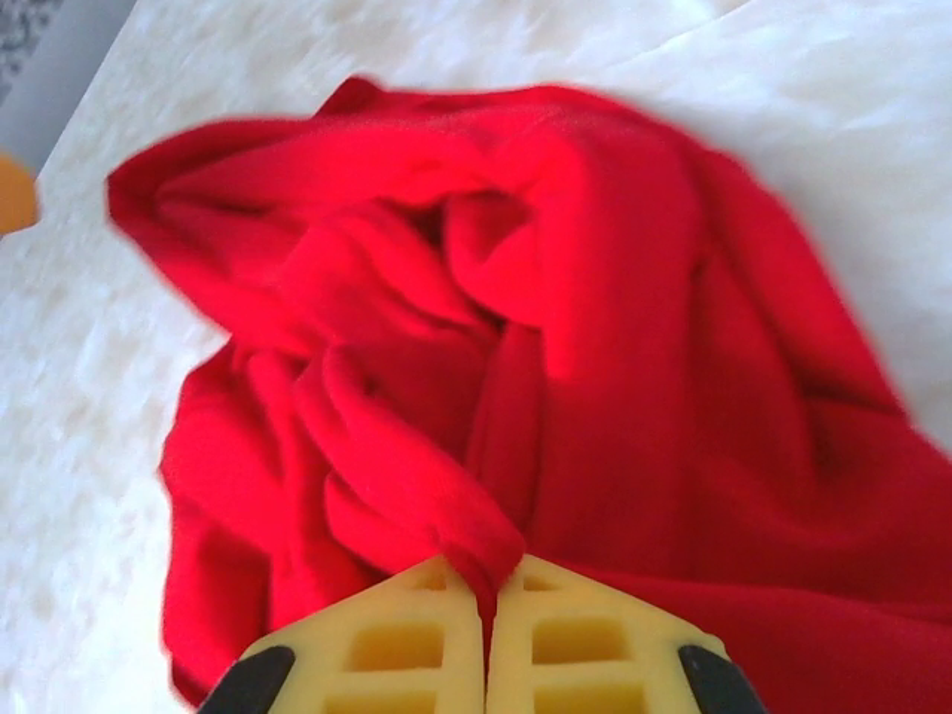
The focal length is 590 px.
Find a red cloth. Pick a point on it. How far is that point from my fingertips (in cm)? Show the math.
Where the fingertips would meet: pixel (480, 584), depth ≈ 9.3 cm
Red cloth: pixel (524, 319), depth ≈ 17.8 cm
Ahead = object depth - fingertip depth = 17.8 - 9.3 = 8.5 cm
Right of the fingertips ≈ 1.4 cm
Down from the fingertips ≈ -4.9 cm
Straight-line distance = sqrt(ahead^2 + right^2 + down^2) = sqrt(8.5^2 + 1.4^2 + (-4.9)^2) = 9.9 cm
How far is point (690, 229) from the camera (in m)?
0.174
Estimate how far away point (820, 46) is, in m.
0.212
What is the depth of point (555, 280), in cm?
16.0
